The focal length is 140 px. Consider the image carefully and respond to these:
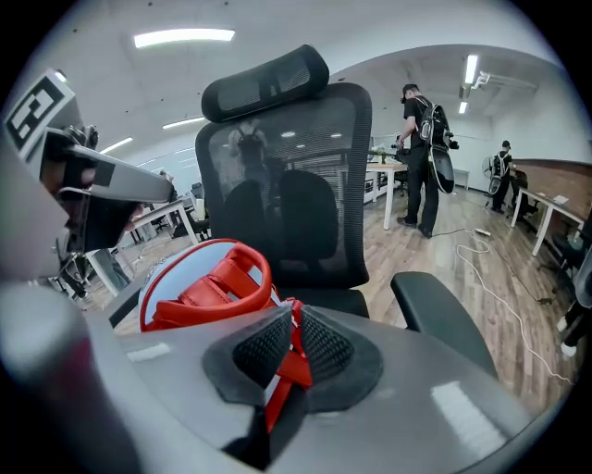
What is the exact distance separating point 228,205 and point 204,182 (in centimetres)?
12.4

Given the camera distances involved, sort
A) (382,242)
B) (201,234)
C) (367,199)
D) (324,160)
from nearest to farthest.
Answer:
(324,160)
(382,242)
(201,234)
(367,199)

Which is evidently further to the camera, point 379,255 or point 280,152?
point 379,255

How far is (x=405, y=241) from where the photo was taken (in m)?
1.283

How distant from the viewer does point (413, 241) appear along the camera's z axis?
1249mm

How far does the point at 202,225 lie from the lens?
55.75 inches

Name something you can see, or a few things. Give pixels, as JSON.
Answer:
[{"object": "red strap", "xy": [280, 370]}]

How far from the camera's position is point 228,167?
35.4cm

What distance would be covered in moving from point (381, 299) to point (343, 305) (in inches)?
26.05

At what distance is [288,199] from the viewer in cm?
33.6

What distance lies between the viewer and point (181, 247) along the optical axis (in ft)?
6.805

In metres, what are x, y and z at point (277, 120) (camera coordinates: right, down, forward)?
(-0.048, -0.299, 0.295)

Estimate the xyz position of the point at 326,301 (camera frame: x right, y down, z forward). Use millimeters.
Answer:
(87, 176, 361)

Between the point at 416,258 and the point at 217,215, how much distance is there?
1504 millimetres

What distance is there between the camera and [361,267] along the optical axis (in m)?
0.329

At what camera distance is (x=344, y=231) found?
31.2cm

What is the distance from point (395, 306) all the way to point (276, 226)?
89.8cm
